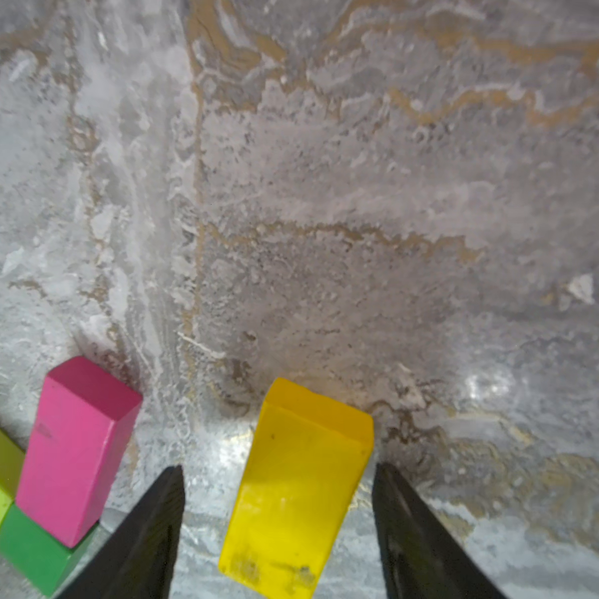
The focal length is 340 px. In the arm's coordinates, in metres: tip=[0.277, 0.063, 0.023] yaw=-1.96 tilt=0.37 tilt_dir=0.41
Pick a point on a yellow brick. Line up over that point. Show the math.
Yellow brick: pixel (299, 482)
Going straight down, the gripper lands at: (284, 486)
Offset right in the image ≈ 0.005 m
Offset up in the image ≈ 0.002 m
Image right, in the arm's axes = (cos(yaw), sin(yaw)) = (cos(-1.96), sin(-1.96)) = (-0.379, -0.925)
Image up, in the arm's axes = (-sin(yaw), cos(yaw)) = (0.925, -0.379)
Move = offset right × image right + offset up × image up = 0.005 × (-0.379, -0.925) + 0.002 × (0.925, -0.379) = (0.000, -0.005) m
New position = tip + move = (0.277, 0.063) + (0.000, -0.005) = (0.277, 0.058) m
Distance to move = √(0.000² + (-0.005)²) = 0.005 m
Lined up before the move (within 0.02 m)? 0.005 < 0.02, so yes
